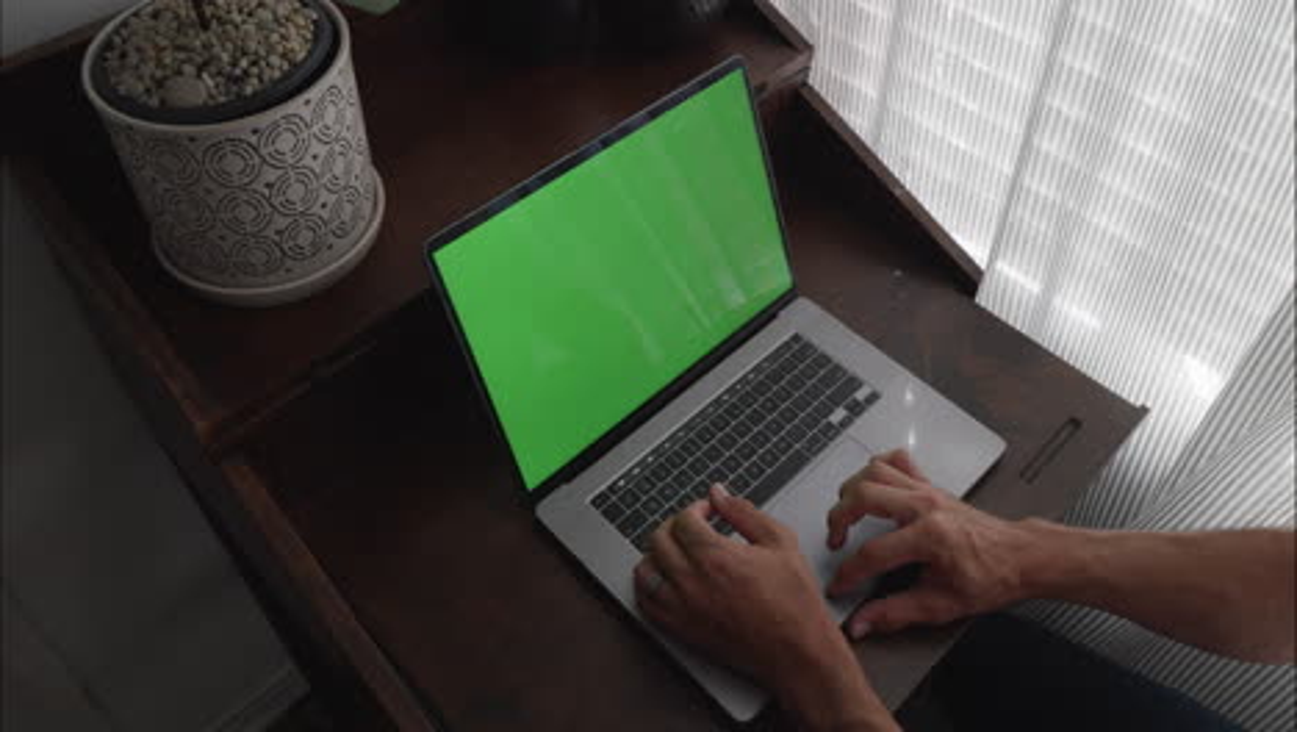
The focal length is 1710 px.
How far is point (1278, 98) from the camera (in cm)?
126.7
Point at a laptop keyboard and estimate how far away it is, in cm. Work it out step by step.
Position in the image: (741, 439)
Edge pixels: (608, 519), (854, 375)
Apparent size = √((854 - 608)² + (519 - 375)²) = 285 px
Physical size ≈ 23.8 cm
Distance from the camera = focal length · physical size / apparent size = 1710 · 23.8 / 285 = 142.8 cm
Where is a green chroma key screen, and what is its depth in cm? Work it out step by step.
Position in the image: (616, 275)
Edge pixels: (494, 403), (755, 131)
Apparent size = √((755 - 494)² + (403 - 131)²) = 377 px
Physical size ≈ 31.0 cm
Distance from the camera = focal length · physical size / apparent size = 1710 · 31.0 / 377 = 140.6 cm
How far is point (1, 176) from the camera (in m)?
1.41
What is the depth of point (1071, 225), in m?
1.47
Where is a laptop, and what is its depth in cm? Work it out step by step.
Position in the image: (674, 347)
Edge pixels: (536, 176), (863, 591)
Apparent size = √((863 - 536)² + (591 - 176)²) = 528 px
Physical size ≈ 43.9 cm
Distance from the camera = focal length · physical size / apparent size = 1710 · 43.9 / 528 = 142.2 cm
